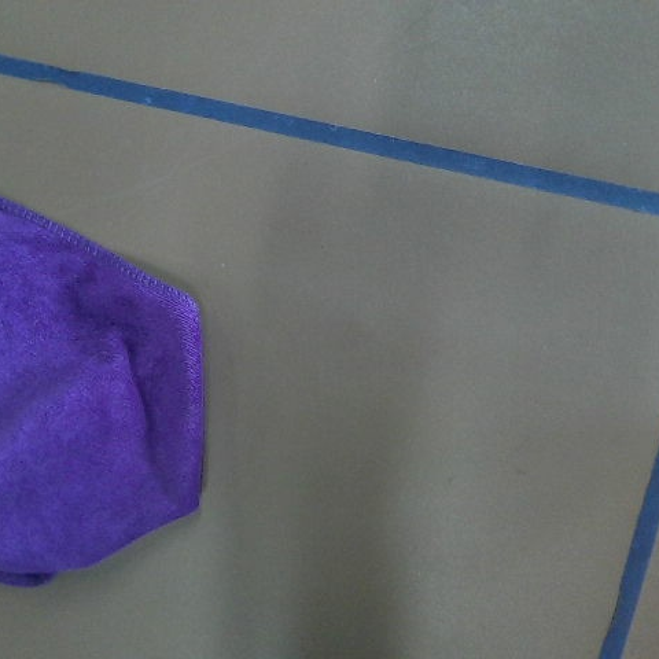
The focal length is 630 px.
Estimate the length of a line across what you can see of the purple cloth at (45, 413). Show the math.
Real span ~ 19.1 cm
Opposite edges: (27, 586), (66, 228)
Apparent span = sqrt((66 - 27)**2 + (586 - 228)**2) = 360 px
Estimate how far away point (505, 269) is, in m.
0.307
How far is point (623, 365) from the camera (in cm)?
30.0
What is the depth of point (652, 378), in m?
0.299
